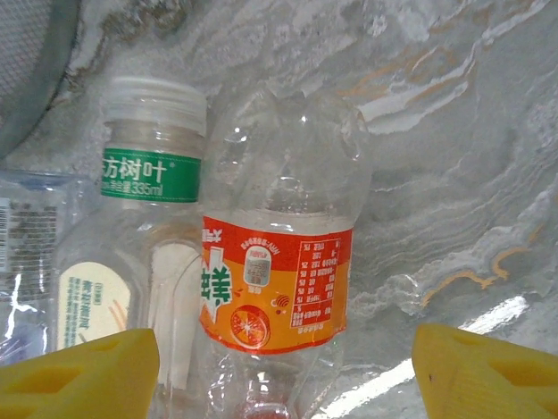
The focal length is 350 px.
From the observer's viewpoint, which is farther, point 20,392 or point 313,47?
point 313,47

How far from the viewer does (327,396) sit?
16.6 cm

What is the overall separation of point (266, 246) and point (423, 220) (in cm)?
8.0

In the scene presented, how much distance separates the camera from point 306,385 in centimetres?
16.9

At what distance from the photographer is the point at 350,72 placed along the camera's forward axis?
0.515ft

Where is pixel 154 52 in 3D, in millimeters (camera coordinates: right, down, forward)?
(-65, -82, 181)

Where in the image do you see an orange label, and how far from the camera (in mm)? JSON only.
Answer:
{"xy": [277, 282], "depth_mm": 111}

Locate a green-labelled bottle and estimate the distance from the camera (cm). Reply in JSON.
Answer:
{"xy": [151, 175], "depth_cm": 13.2}

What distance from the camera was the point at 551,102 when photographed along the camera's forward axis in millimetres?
138

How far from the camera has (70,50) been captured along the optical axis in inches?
7.57

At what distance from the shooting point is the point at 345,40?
15.7 centimetres

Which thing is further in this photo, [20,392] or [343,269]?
[343,269]

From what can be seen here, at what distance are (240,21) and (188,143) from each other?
0.237 ft

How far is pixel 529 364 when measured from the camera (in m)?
0.070

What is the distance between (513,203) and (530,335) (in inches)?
2.20

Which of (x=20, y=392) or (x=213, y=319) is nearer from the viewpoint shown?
(x=20, y=392)

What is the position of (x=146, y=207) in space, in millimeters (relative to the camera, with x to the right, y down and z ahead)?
(-51, -1, 134)

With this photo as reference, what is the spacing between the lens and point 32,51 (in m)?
0.174

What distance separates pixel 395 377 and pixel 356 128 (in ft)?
0.378
